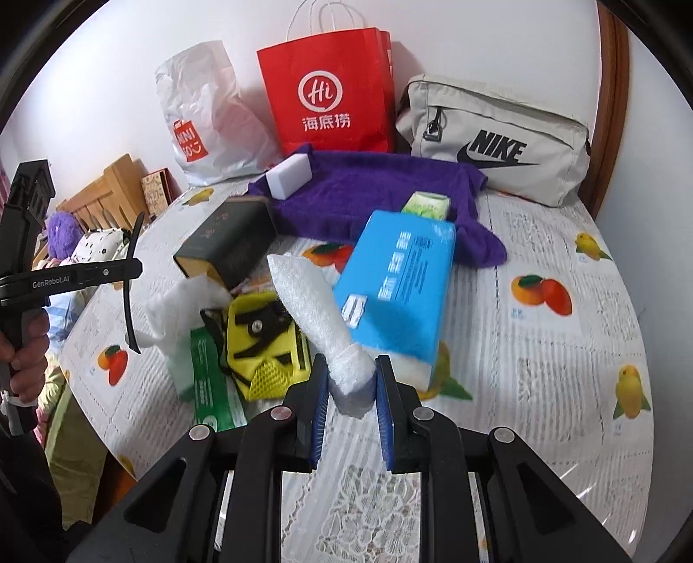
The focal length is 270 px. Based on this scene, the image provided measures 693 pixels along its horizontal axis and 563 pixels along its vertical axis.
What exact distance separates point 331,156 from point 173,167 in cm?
66.1

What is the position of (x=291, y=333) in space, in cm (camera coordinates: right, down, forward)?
(-5.3, 3.4, 22.6)

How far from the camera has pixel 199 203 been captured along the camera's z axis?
47.2cm

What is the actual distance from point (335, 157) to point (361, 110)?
0.10m

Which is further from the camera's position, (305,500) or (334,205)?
(334,205)

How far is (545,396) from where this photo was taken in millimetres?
177

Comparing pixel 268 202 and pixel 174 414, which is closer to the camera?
pixel 174 414

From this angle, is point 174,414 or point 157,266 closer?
point 174,414

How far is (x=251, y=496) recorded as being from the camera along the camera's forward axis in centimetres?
4.3

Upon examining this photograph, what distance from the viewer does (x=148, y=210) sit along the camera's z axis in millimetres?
792

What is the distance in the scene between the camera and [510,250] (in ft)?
0.95

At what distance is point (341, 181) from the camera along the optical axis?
1.406 ft

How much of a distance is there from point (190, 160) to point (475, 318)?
607 millimetres

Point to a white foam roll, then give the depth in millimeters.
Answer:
(316, 312), 117 millimeters

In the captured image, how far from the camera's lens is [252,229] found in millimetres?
296

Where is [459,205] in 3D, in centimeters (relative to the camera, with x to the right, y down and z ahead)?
(14.0, -11.7, 31.5)

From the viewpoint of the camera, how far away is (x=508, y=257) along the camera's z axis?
28.4cm

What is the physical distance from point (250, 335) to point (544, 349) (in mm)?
279
